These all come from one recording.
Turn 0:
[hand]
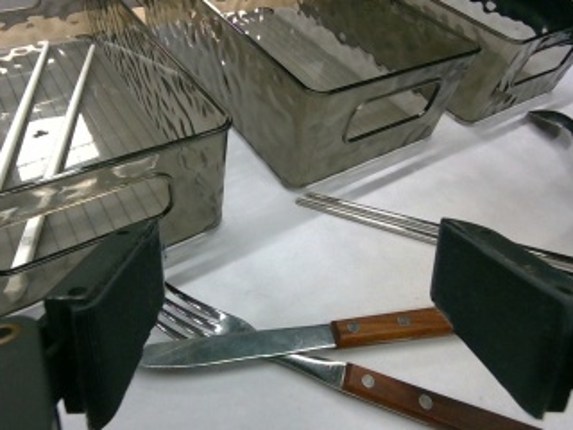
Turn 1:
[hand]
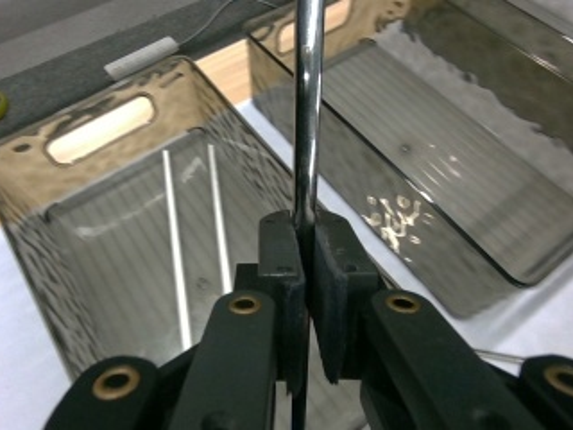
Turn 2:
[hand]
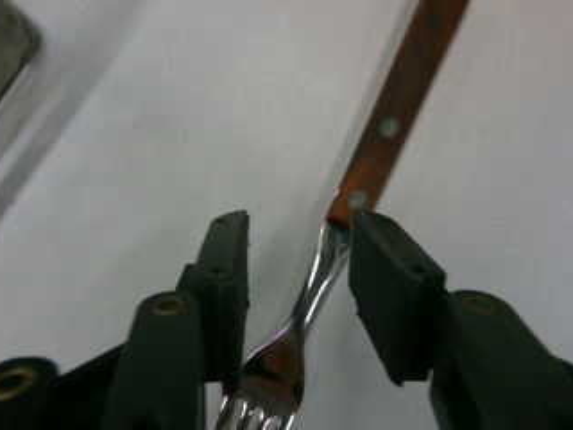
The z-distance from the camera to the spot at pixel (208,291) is 2.8 in.
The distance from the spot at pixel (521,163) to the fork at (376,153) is 2.1 in.
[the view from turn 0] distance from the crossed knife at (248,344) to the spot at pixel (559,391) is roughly 5.3 in
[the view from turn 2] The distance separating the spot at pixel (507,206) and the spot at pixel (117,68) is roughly 5.9 in.
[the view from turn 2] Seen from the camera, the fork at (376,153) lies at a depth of 5.2 in.
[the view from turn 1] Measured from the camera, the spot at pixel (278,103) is 12.3 in away.
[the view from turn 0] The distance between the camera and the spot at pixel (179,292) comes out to 7.8 in.
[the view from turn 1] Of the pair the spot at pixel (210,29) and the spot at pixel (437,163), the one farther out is the spot at pixel (210,29).
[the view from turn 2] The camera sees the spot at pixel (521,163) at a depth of 5.5 in.
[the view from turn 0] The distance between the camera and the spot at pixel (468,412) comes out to 6.9 in.
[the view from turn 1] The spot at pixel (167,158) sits 12.7 in from the camera.
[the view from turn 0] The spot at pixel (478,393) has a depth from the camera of 7.6 in.
